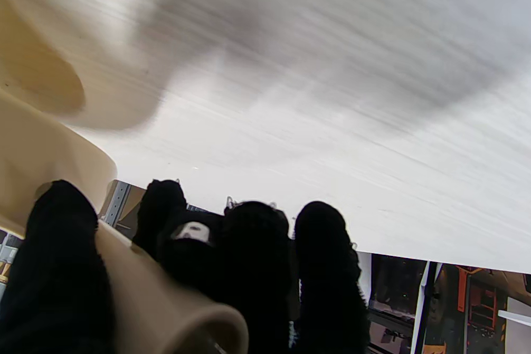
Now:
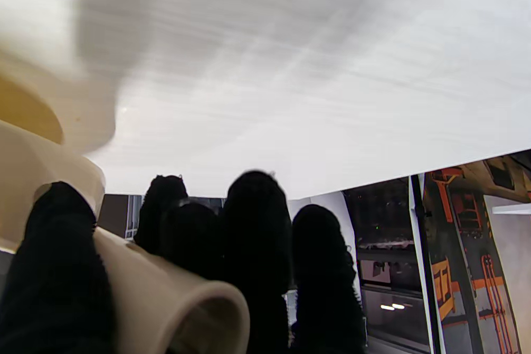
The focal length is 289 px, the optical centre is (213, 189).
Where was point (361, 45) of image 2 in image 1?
[338, 193]
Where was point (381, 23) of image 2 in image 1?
[346, 190]
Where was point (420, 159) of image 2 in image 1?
[398, 250]
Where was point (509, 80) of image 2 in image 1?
[429, 230]
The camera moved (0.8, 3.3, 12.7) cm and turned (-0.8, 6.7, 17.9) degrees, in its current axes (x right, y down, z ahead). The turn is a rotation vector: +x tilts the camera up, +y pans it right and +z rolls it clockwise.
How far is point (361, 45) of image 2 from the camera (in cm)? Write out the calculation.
In image 1: (338, 193)
Lens distortion: small
With the camera's turn undone = (338, 193) rotated by (0.8, -6.7, -17.9) degrees = (295, 157)
Disparity in y = 157 - 45 = 112 px
Pixels from centre = 157 - 189 = -32 px
Depth = (focal length * move down - pixels from centre * move ahead) / disparity = (289 * 3.3 - (-32) * 12.7) / 112 = (953.7 - (-406.4)) / 112 = 1360.1 / 112 = 12.1 cm
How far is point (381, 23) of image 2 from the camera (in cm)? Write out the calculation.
In image 1: (346, 190)
Lens distortion: small
With the camera's turn undone = (346, 190) rotated by (0.8, -6.7, -17.9) degrees = (301, 152)
Disparity in y = 152 - 23 = 129 px
Pixels from centre = 152 - 189 = -37 px
Depth = (focal length * move down - pixels from centre * move ahead) / disparity = (289 * 3.3 - (-37) * 12.7) / 129 = (953.7 - (-469.9)) / 129 = 1423.6 / 129 = 11.0 cm
